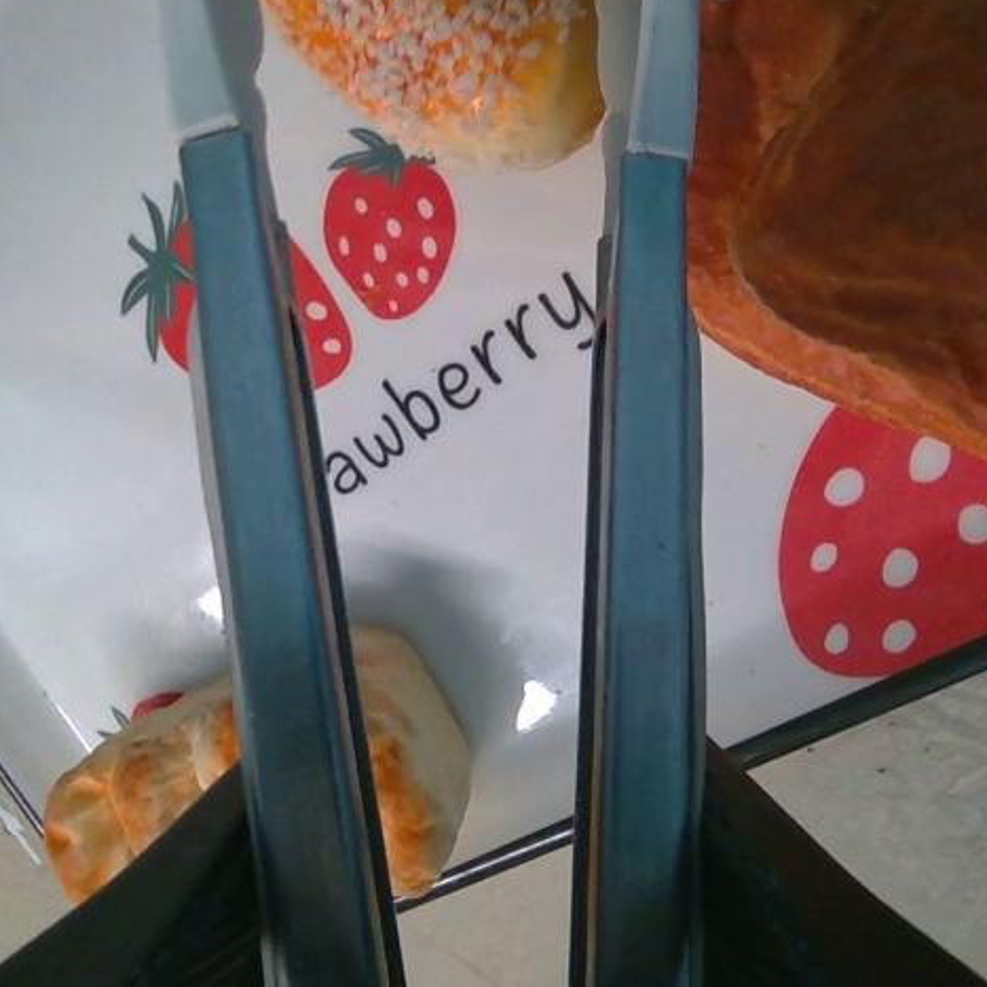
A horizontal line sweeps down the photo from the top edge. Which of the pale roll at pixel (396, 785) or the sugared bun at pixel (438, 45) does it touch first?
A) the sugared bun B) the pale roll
A
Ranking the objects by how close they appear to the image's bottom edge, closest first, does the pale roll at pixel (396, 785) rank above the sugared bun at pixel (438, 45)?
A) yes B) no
A
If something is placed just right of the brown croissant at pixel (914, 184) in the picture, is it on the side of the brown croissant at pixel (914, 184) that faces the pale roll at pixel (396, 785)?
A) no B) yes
A
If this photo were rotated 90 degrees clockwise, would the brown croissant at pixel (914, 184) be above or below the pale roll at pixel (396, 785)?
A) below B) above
A
